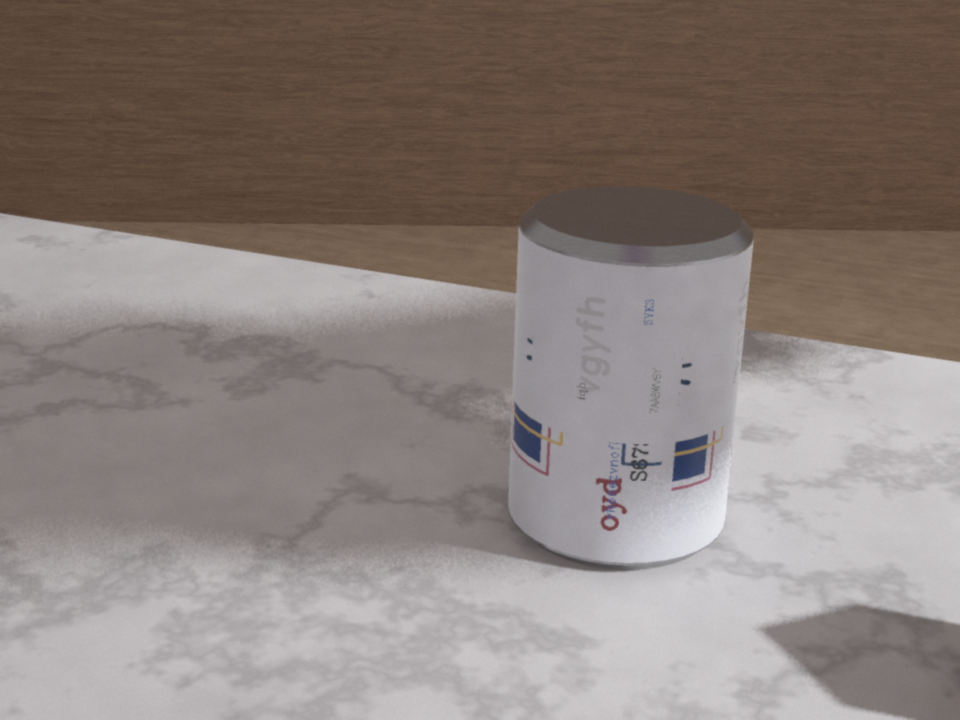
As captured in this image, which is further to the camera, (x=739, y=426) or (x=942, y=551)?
(x=739, y=426)

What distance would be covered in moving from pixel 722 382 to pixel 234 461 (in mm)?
188

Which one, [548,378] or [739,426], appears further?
[739,426]

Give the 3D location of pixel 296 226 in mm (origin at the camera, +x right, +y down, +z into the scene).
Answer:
(-489, -356, 3818)

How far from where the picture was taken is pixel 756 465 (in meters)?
0.538

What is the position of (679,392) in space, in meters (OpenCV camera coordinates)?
(0.061, 0.010, 0.439)

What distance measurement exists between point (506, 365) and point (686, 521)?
0.584 feet

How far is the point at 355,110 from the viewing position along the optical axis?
3.729 metres

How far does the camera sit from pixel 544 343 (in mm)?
445

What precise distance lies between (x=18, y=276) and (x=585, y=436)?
37.9 cm

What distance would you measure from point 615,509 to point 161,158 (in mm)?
3465

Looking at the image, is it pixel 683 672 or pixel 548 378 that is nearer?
pixel 683 672

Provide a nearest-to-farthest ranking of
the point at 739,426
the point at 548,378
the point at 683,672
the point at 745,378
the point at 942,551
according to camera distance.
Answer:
1. the point at 683,672
2. the point at 548,378
3. the point at 942,551
4. the point at 739,426
5. the point at 745,378

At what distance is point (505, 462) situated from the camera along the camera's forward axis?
1.754 ft

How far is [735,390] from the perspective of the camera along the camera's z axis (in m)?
0.461

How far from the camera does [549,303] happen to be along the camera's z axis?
17.27 inches

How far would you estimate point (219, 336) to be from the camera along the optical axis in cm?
64.4

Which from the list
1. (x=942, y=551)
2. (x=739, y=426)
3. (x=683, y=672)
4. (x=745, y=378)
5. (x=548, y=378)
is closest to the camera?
(x=683, y=672)

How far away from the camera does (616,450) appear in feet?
1.458

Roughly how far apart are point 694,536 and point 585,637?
58 mm

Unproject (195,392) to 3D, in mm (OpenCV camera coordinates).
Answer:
(-116, 13, 586)

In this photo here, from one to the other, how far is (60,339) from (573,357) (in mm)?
292

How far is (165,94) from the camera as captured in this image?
3691 mm
